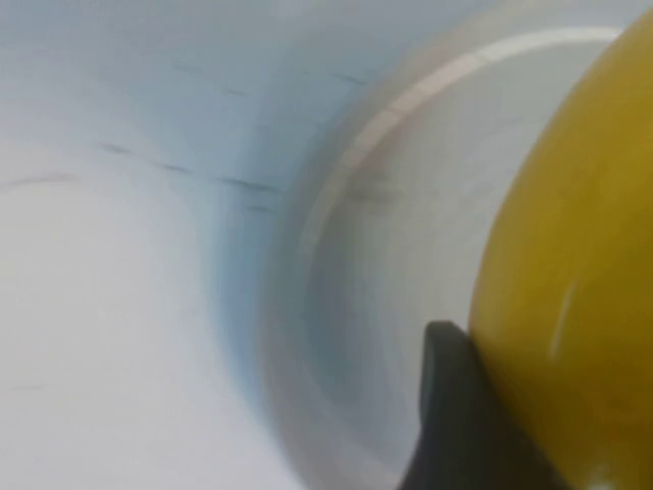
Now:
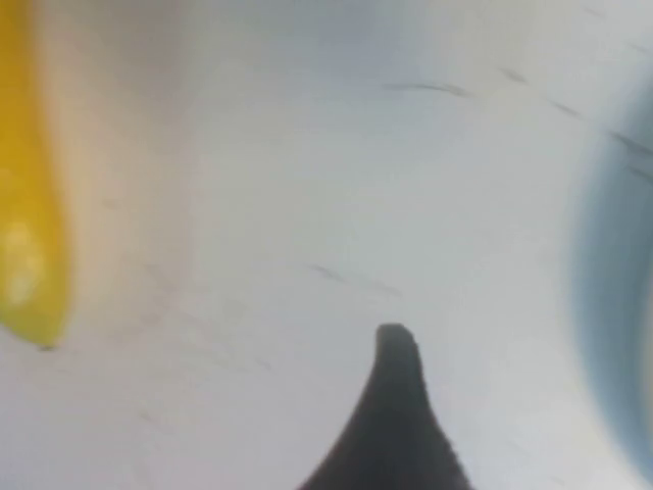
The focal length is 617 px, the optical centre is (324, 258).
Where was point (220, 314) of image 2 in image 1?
out of view
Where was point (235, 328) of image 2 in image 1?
out of view
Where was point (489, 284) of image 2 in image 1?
[209, 351]
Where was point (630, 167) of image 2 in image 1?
[304, 208]
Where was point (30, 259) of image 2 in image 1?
out of view
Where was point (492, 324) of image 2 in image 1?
[225, 388]
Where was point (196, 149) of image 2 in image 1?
out of view
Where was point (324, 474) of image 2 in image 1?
on the gripper
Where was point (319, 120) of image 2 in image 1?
out of view
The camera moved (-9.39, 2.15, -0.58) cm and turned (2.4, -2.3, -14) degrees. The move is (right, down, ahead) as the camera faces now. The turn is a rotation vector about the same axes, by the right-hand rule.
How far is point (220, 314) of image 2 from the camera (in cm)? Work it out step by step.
Same point in image 1: out of view, so can't triangulate
Depth by eye ≈ 21.9 cm
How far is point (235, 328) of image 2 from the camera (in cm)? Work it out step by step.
Same point in image 1: out of view, so can't triangulate
Depth by eye ≈ 22.0 cm
